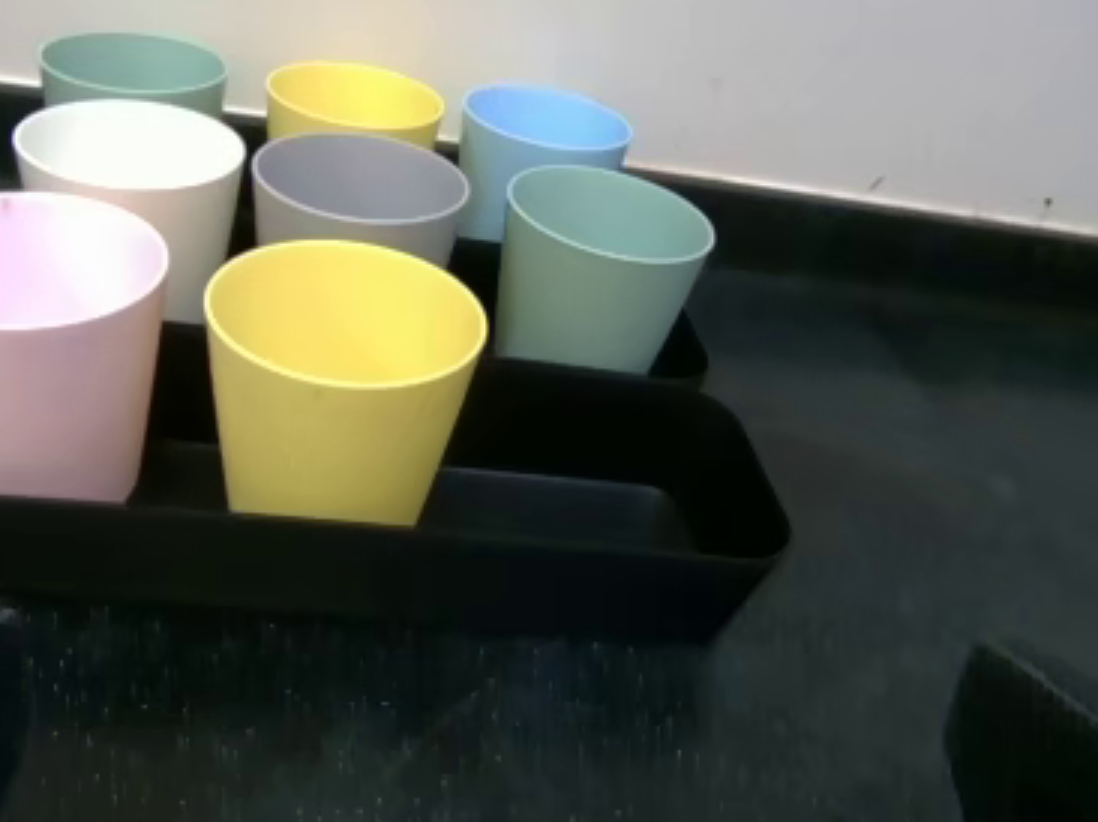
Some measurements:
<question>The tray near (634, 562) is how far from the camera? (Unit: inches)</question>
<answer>11.0</answer>
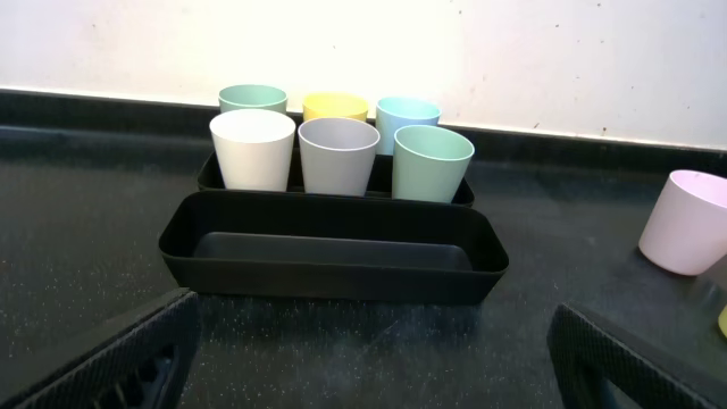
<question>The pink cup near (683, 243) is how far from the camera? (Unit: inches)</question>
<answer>14.5</answer>
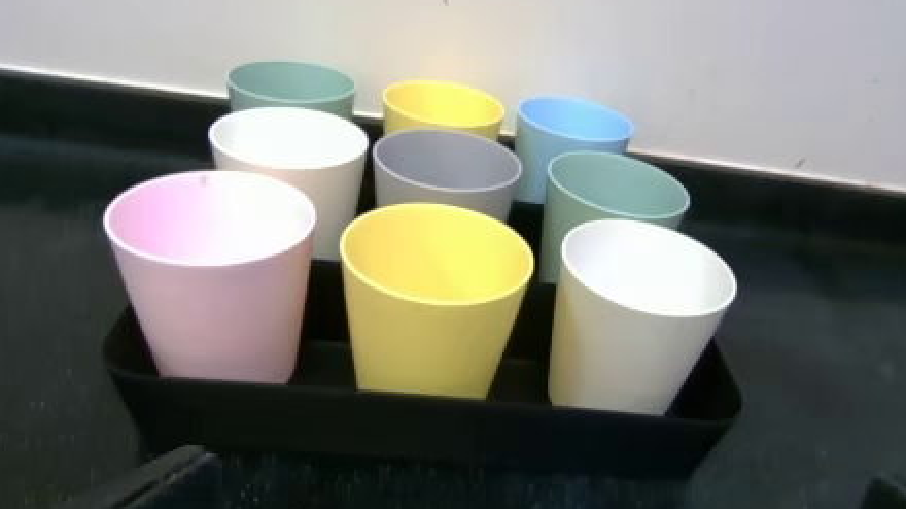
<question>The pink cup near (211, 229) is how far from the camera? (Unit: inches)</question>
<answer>11.3</answer>
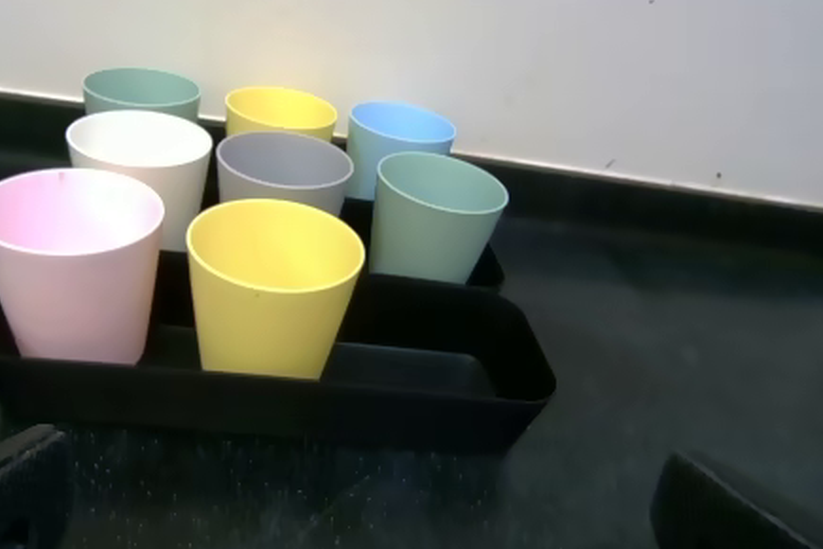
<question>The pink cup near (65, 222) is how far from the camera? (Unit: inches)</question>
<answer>11.3</answer>
